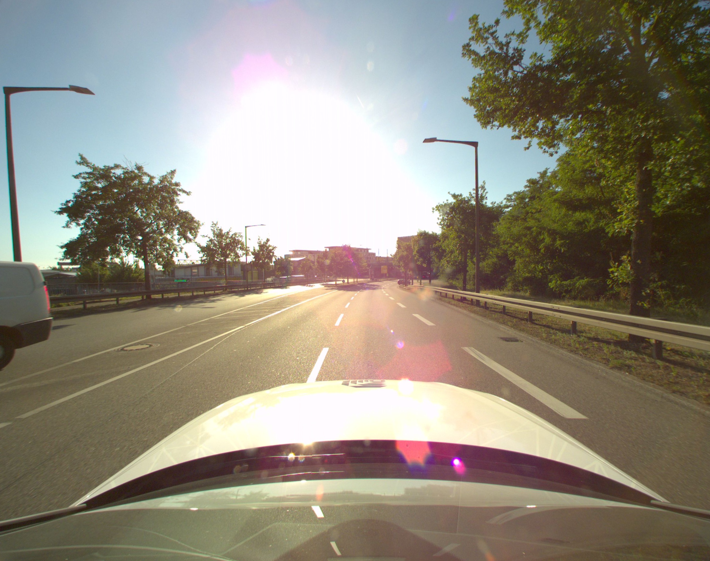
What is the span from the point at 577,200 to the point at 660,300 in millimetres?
5223

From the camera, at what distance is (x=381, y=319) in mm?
10285

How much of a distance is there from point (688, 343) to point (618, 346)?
5.55 ft

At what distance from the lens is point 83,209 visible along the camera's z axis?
1514 cm

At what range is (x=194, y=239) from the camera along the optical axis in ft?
63.8

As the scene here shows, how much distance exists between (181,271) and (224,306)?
1775 inches

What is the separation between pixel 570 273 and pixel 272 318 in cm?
1666

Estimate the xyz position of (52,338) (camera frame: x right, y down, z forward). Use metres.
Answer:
(-6.42, 1.22, 5.54)

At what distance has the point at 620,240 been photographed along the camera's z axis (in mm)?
11309

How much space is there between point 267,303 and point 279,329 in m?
10.3

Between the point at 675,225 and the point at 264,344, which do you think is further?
the point at 675,225

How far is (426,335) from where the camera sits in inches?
282

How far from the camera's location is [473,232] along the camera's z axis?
51.7ft

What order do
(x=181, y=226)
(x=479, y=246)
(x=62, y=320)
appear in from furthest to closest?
(x=181, y=226) → (x=479, y=246) → (x=62, y=320)

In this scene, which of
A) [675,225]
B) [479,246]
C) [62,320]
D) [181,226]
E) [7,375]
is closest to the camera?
[7,375]

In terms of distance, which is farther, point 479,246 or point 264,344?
point 479,246

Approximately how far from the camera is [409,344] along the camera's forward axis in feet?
20.5

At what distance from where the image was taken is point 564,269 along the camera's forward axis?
1620 cm

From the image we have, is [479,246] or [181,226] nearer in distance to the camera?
[479,246]

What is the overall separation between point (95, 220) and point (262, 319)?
16.1 meters

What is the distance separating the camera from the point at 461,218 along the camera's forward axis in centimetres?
1548

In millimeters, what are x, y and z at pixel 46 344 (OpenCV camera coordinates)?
(-6366, 1313, 5387)

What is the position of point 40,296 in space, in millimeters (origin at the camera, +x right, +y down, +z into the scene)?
(-6386, 341, 5311)
